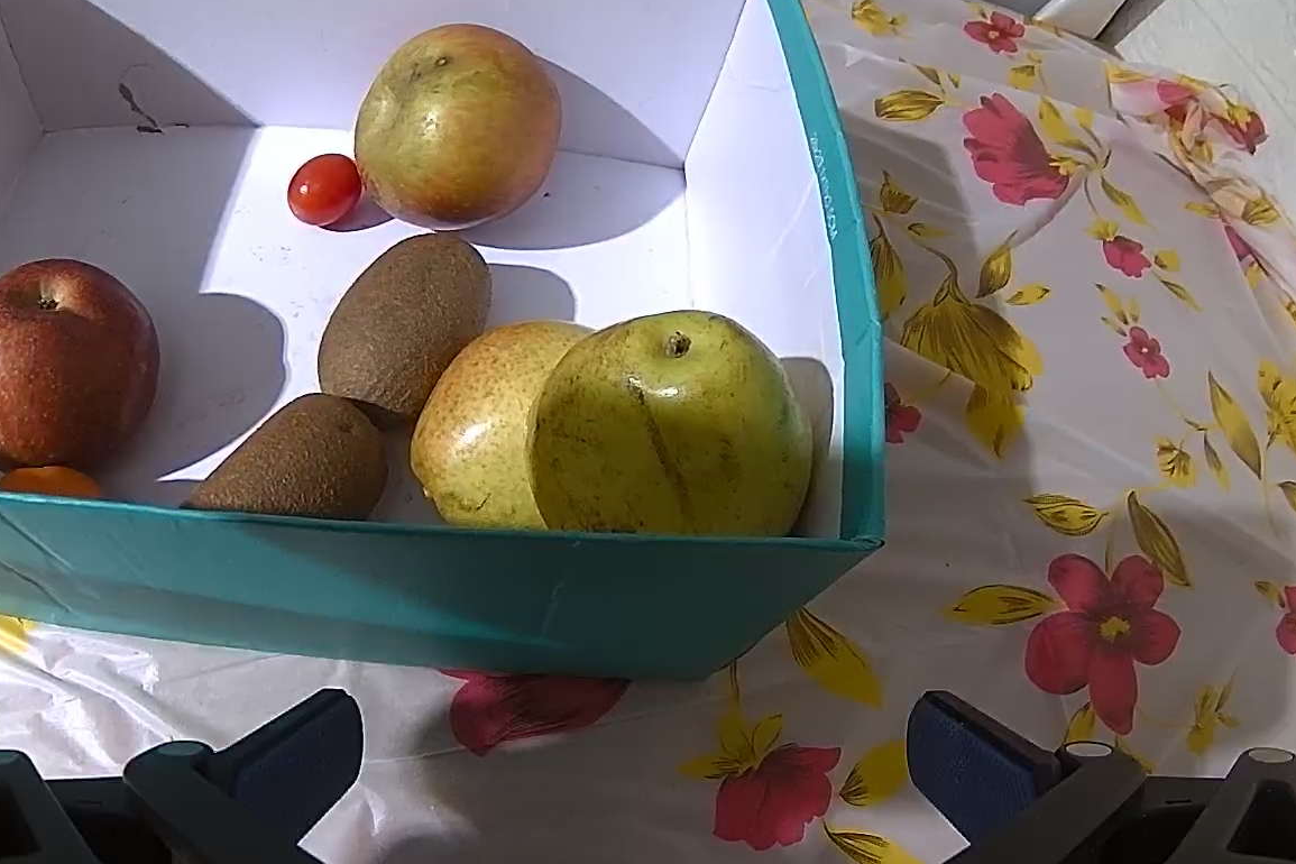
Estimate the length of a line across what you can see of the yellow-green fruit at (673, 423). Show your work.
Physical size: about 5.3 cm
Edges: (534, 423), (808, 423)
Size in pixels = 808 - 534 = 274 px
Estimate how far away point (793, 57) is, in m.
0.209
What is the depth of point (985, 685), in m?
0.256
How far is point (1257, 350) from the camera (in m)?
0.371
